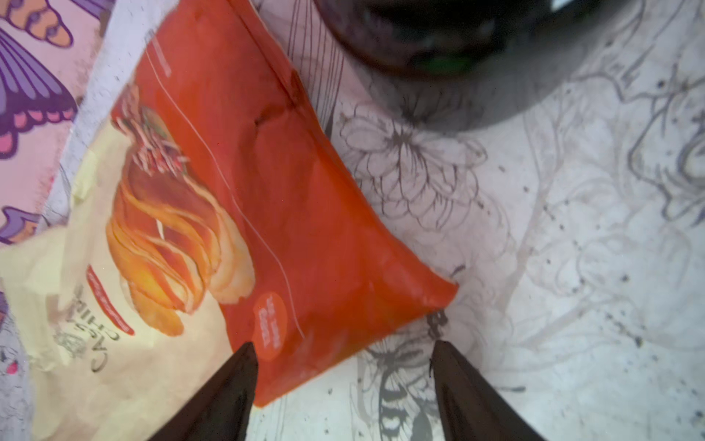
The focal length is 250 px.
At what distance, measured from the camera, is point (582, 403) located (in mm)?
85

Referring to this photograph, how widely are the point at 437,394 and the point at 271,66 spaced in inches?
5.64

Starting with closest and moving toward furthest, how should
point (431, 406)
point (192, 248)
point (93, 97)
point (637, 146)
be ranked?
1. point (637, 146)
2. point (431, 406)
3. point (192, 248)
4. point (93, 97)

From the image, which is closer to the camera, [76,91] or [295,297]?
[295,297]

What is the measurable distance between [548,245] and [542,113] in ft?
0.14

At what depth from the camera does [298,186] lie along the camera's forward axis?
9.9cm

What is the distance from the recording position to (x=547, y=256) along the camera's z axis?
8.9 cm

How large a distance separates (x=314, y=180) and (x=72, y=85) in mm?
280

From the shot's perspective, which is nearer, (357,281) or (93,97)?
(357,281)

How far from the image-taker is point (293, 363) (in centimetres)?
10.1

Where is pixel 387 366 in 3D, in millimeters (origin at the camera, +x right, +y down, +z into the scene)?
(19, 62, 110)

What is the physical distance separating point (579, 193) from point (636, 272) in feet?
0.09

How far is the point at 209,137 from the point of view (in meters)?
0.12

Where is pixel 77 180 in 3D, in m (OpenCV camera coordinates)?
(-0.187, -0.023, 0.172)

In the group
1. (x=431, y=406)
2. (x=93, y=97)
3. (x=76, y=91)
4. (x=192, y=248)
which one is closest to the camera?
(x=431, y=406)

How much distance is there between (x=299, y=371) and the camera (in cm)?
10.0

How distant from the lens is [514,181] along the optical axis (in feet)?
0.30

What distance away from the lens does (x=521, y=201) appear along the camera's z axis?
9.2 centimetres

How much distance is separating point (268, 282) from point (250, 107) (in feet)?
0.23

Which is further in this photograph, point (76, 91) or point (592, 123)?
point (76, 91)

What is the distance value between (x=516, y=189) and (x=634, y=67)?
1.90 inches

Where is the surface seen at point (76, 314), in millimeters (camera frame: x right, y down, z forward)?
(-177, 60, 162)

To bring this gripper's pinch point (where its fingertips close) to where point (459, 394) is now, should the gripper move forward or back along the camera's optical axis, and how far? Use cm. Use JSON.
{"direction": "back", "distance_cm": 2.0}

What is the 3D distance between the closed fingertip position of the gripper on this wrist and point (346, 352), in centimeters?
0.2

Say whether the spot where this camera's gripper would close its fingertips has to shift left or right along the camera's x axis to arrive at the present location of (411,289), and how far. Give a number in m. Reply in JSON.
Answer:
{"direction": "right", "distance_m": 0.022}

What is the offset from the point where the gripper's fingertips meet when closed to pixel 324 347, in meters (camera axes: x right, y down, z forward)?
(-0.009, -0.003, 0.001)

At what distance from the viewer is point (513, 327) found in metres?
0.09
